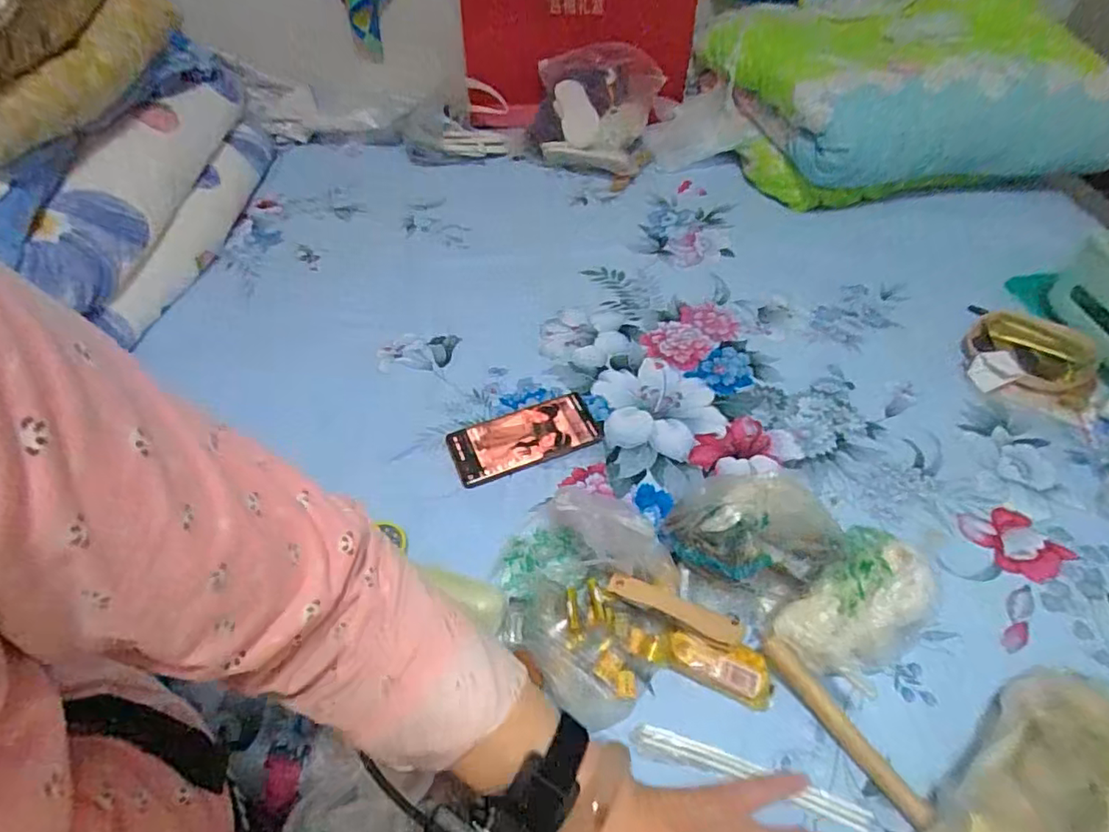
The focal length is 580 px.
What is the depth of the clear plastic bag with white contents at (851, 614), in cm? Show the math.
Edge pixels: (912, 546), (805, 666)
Physical size across the line of sight ≈ 13.7 cm
Apparent size = √((912 - 805)² + (666 - 546)²) = 161 px
Distance from the camera = focal length · physical size / apparent size = 580 · 13.7 / 161 = 49.4 cm
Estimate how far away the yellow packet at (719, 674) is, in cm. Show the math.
Edge pixels: (666, 637), (773, 688)
Physical size across the line of sight ≈ 9.8 cm
Apparent size = √((773 - 666)² + (688 - 637)²) = 119 px
Distance from the camera = focal length · physical size / apparent size = 580 · 9.8 / 119 = 47.8 cm
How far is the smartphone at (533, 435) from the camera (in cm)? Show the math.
Edge pixels: (453, 464), (593, 417)
Physical size across the line of sight ≈ 16.6 cm
Apparent size = √((593 - 453)² + (464 - 417)²) = 148 px
Distance from the camera = focal length · physical size / apparent size = 580 · 16.6 / 148 = 65.1 cm
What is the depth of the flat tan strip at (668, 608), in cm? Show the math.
Edge pixels: (610, 578), (743, 640)
Physical size across the line of sight ≈ 13.0 cm
Apparent size = √((743 - 610)² + (640 - 578)²) = 147 px
Distance from the camera = focal length · physical size / apparent size = 580 · 13.0 / 147 = 51.3 cm
